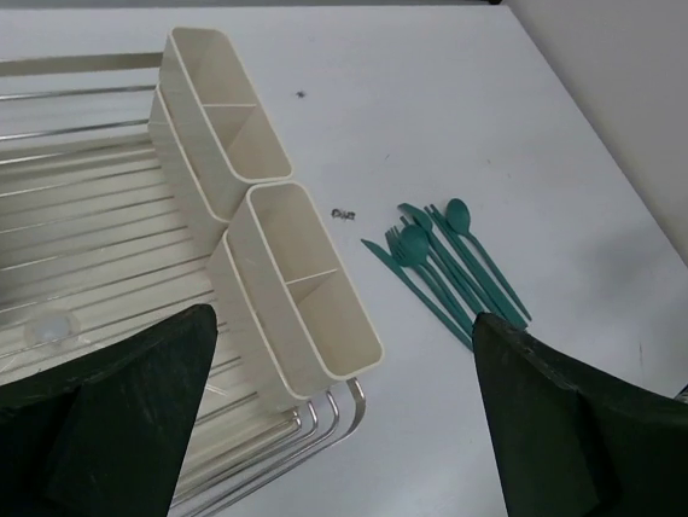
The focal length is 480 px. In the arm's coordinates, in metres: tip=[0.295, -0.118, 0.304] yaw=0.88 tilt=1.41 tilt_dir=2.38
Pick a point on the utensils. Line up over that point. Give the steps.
Utensils: pixel (445, 262)
Where the gripper would land: (215, 443)
Error right in the image ≈ 0.233 m
Error up in the image ≈ 0.221 m
Image right, in the arm's axes = (cos(yaw), sin(yaw)) = (cos(0.88), sin(0.88)) = (0.637, 0.771)
Image up, in the arm's axes = (-sin(yaw), cos(yaw)) = (-0.771, 0.637)
Move = error right × image right + error up × image up = 0.233 × (0.637, 0.771) + 0.221 × (-0.771, 0.637) = (-0.022, 0.320) m
Goal = tip + move = (0.295, -0.118) + (-0.022, 0.320) = (0.273, 0.202) m
Distance to move = √((-0.022)² + 0.320²) = 0.321 m
Lined up before moving (within 0.02 m)? 0.321 ≥ 0.02, so no
